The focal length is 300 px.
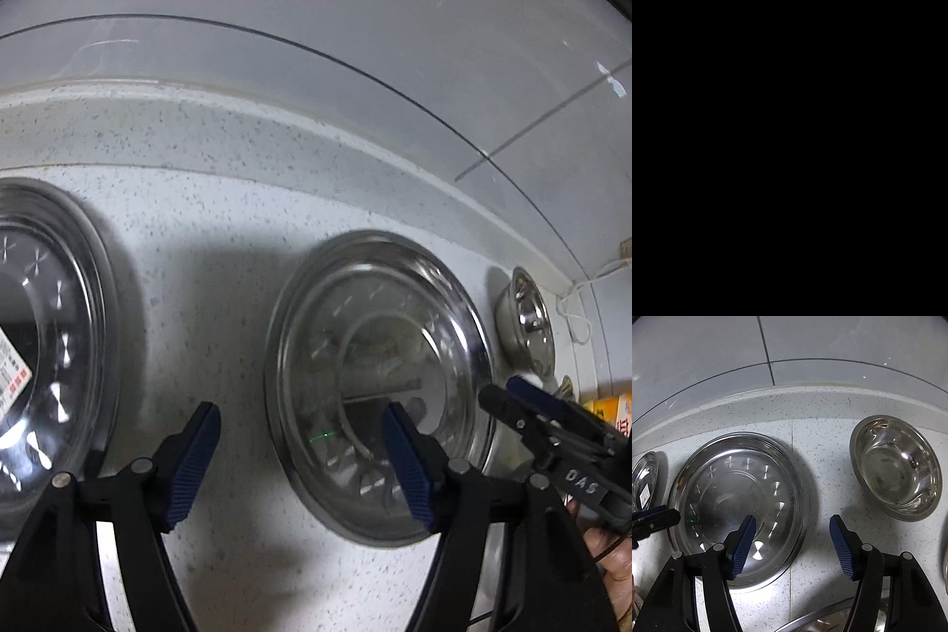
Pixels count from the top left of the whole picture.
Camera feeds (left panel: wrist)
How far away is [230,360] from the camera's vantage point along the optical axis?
10.3 centimetres

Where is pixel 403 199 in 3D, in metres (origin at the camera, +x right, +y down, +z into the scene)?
(0.055, -0.073, 0.171)

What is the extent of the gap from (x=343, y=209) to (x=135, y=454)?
0.155 metres

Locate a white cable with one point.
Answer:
[606, 271]

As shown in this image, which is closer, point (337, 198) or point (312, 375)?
point (312, 375)

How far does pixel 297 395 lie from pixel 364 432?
0.122 feet

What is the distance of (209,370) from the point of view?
9.8 centimetres

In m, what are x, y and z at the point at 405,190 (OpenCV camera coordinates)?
(0.054, -0.076, 0.164)

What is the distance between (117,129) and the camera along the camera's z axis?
88 mm

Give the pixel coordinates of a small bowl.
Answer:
[525, 320]

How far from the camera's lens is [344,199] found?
0.541 feet

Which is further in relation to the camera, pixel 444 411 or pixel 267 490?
pixel 444 411

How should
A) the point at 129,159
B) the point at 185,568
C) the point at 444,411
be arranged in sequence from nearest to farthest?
the point at 185,568
the point at 129,159
the point at 444,411

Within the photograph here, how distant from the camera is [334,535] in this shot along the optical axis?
9.9cm

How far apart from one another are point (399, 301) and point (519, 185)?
0.144 m

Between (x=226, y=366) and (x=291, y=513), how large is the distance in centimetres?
6.2

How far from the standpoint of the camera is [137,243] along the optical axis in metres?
0.096

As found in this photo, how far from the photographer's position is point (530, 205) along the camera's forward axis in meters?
0.195

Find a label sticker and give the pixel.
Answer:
(10,360)

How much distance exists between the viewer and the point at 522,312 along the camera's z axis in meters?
0.271

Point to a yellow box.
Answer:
(613, 408)
